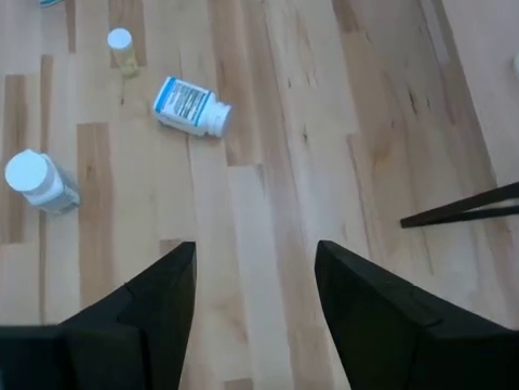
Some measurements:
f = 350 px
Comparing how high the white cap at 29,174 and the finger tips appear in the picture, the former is higher.
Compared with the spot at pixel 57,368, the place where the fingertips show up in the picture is higher.
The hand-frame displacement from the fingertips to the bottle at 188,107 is 0.05 metres left, 0.01 metres up and 0.31 metres forward.
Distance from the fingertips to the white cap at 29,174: 0.29 metres.
